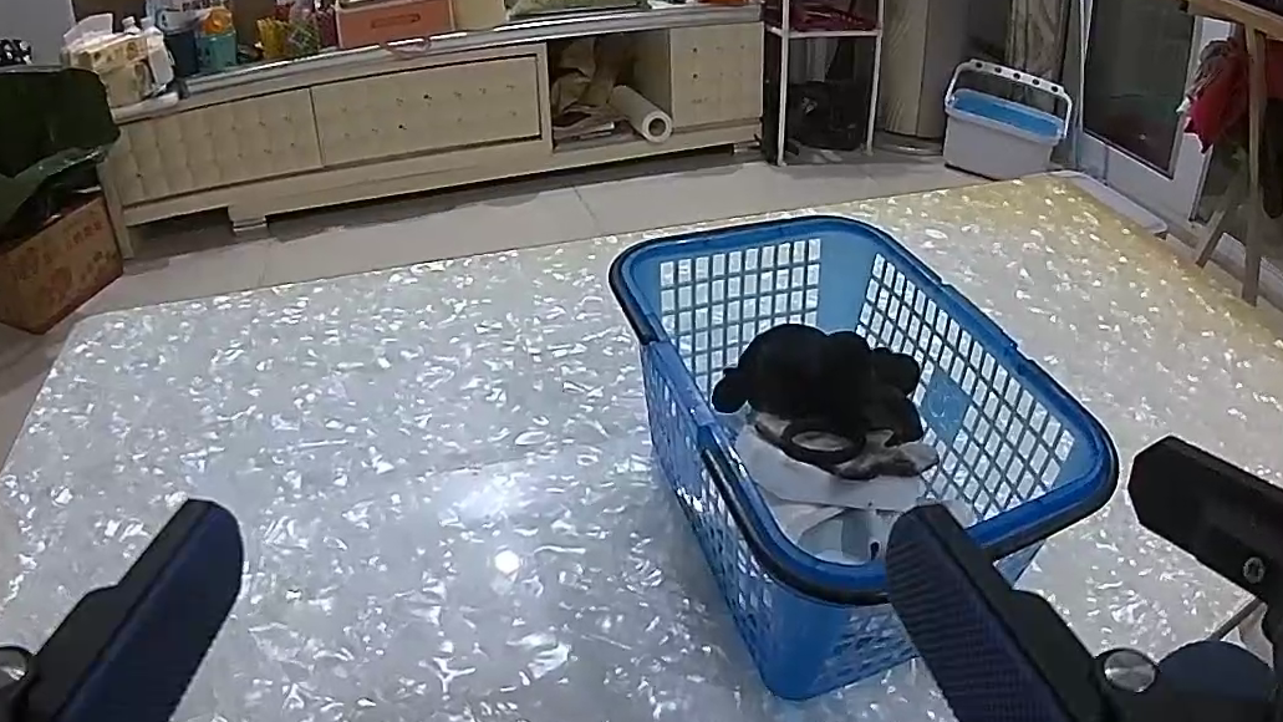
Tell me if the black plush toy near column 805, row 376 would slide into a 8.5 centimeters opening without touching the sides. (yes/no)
Yes.
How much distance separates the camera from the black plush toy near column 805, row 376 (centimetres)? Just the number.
38.3
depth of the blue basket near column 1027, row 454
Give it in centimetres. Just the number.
32.3
